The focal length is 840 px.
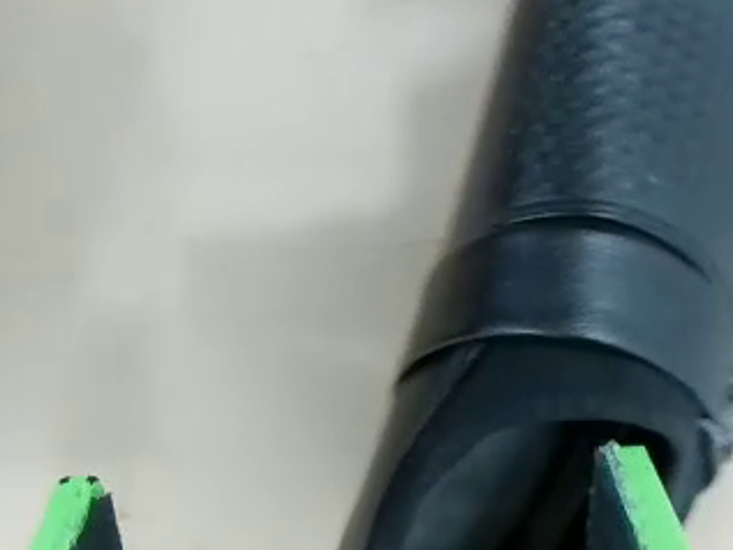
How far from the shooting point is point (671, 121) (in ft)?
0.53

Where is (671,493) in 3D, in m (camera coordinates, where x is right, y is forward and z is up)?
(0.058, 0.149, -0.041)

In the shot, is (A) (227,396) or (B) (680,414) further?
(A) (227,396)

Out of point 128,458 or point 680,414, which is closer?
point 680,414

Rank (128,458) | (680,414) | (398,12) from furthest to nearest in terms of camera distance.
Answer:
(128,458) → (398,12) → (680,414)

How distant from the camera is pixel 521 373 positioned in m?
0.14

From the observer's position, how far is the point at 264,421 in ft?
0.84

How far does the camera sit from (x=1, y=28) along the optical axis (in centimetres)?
22.3

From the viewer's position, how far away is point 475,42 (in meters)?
0.22

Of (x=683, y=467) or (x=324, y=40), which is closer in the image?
(x=683, y=467)

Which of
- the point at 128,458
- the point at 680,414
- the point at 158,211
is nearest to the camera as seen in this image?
the point at 680,414

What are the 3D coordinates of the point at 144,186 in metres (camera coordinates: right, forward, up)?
(-0.064, 0.235, 0.026)

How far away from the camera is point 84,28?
0.22 metres

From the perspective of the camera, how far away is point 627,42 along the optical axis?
0.16 metres

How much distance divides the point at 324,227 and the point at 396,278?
2.5cm

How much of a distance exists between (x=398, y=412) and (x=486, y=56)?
0.10 meters

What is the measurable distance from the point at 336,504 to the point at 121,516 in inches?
2.97

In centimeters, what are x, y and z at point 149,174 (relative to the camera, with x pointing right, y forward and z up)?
(-6.2, 23.4, 2.9)

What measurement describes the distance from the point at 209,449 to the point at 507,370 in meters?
0.14

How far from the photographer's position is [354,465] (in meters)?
0.26

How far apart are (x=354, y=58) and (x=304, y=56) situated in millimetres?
14

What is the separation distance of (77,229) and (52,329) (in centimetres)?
3.5

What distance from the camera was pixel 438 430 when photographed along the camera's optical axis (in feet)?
0.50
